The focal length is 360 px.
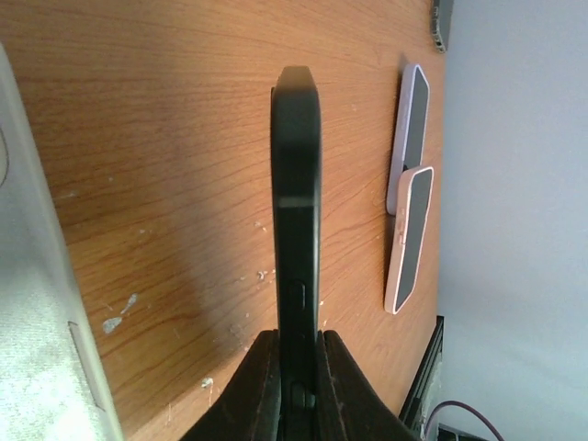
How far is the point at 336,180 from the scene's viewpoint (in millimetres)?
253

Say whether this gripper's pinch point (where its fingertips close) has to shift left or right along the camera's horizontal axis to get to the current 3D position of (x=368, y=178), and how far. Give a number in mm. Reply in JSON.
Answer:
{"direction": "right", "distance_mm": 65}

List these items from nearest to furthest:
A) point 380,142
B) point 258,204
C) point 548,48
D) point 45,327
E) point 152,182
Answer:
point 45,327 → point 152,182 → point 258,204 → point 380,142 → point 548,48

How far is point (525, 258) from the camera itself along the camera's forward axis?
60.5cm

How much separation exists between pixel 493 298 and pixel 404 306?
305mm

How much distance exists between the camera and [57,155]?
0.099 m

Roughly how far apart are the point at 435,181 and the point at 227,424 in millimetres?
550

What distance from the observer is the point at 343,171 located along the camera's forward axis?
26.1 cm

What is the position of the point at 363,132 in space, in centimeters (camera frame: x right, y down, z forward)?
(5.8, -7.1, 28.8)

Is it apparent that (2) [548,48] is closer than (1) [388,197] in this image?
No

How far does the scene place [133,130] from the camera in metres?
0.119

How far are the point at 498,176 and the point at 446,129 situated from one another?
0.116m

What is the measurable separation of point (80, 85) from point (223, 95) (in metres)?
0.061

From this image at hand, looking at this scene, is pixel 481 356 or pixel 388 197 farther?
pixel 481 356

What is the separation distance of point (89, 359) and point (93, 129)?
0.071 metres

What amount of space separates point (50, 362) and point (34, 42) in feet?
0.284

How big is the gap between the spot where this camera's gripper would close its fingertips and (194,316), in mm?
68

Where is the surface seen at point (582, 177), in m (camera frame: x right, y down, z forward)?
(0.436, -0.066, 0.533)

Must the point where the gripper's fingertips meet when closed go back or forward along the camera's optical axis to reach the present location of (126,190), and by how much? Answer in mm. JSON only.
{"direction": "forward", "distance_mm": 23}

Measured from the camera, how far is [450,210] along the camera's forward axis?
2.114 feet

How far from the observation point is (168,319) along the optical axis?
0.138 metres

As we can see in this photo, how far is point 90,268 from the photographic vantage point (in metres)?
0.110

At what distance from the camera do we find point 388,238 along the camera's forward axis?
36.7cm

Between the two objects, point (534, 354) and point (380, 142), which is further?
point (534, 354)

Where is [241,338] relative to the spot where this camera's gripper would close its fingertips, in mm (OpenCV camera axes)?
(-26, 23, 82)

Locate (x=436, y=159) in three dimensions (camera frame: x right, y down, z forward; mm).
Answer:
(220, -94, 541)

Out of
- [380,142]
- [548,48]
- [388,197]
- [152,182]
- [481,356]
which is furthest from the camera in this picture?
[481,356]
